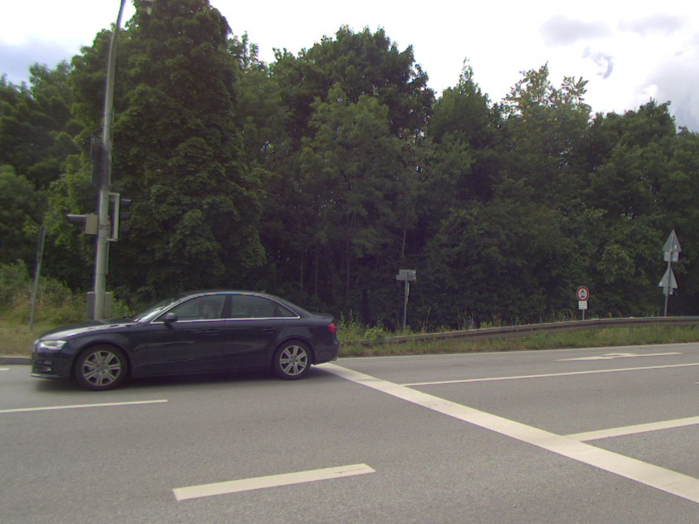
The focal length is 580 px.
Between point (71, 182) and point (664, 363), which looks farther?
point (71, 182)

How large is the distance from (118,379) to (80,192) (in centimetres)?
1162

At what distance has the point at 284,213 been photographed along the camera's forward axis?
30.2 m

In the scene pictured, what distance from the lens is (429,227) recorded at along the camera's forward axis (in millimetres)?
30411

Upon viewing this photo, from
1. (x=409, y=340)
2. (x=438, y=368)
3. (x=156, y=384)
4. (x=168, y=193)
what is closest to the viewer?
(x=156, y=384)

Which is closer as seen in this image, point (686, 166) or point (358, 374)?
point (358, 374)

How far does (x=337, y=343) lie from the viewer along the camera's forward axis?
9925mm

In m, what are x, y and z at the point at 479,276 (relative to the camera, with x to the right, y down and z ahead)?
(6.76, 0.70, 29.49)

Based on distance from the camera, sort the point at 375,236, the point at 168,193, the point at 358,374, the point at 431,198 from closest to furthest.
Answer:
the point at 358,374
the point at 168,193
the point at 375,236
the point at 431,198

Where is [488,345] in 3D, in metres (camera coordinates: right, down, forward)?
(3.62, 2.08, 14.78)

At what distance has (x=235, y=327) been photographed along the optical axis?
9.14m

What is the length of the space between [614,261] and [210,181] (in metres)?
21.7

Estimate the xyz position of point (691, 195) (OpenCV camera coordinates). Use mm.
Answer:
(22711, -4283, 36855)

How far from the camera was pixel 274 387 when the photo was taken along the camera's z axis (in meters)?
8.32

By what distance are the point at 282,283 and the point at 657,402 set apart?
21.6m

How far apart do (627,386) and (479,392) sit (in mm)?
2623

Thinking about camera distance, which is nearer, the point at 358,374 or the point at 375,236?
the point at 358,374

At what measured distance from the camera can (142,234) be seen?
18.7 meters

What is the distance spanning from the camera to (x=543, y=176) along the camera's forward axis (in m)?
34.3

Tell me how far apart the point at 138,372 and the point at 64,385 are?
1.26 metres

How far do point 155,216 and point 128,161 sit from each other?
191 cm

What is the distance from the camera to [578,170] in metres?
34.2

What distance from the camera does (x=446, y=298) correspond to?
28422mm
